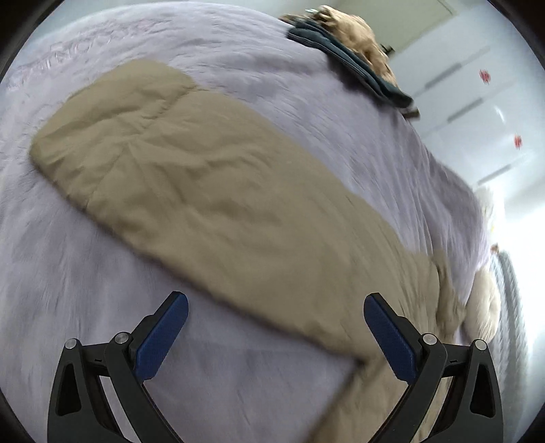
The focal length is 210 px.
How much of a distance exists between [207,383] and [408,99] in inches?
29.74

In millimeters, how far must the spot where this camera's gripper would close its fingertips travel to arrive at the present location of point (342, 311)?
57

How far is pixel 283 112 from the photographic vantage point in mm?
218

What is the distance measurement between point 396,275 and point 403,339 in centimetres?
15.7

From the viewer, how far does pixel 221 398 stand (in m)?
0.10

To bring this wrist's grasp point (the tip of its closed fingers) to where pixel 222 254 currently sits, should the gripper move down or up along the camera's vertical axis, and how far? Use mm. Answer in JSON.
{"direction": "up", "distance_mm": 22}

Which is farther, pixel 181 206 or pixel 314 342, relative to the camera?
pixel 314 342

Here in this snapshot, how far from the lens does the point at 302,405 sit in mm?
119

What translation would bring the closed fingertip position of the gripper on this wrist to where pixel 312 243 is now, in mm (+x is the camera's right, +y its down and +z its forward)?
(27, -26, 13)

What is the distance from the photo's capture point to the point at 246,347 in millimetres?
117

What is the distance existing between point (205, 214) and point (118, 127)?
0.10m

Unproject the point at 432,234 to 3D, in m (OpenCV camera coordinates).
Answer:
(0.430, 0.008, 0.451)

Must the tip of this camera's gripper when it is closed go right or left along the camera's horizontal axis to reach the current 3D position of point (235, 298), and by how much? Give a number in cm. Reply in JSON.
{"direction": "left", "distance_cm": 2.1}

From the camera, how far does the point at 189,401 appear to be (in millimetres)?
84

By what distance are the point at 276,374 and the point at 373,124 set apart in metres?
0.54

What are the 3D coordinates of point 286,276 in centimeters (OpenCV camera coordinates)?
(0.8, 2.8, 12.6)

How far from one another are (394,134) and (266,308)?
643mm

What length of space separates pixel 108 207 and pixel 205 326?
0.286 feet

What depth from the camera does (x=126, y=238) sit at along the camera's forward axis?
9.4 centimetres

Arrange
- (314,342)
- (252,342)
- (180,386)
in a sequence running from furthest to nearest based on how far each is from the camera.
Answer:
(314,342) > (252,342) > (180,386)

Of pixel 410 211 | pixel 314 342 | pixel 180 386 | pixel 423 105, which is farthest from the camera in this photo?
pixel 423 105

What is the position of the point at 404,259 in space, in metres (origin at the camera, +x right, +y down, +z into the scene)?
(0.165, 0.036, 0.227)

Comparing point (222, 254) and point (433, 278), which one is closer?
point (222, 254)

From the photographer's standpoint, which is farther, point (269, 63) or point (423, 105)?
point (423, 105)

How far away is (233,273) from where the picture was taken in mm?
112

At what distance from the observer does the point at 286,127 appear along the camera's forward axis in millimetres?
209

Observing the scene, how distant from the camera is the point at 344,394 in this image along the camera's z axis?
13.1 centimetres
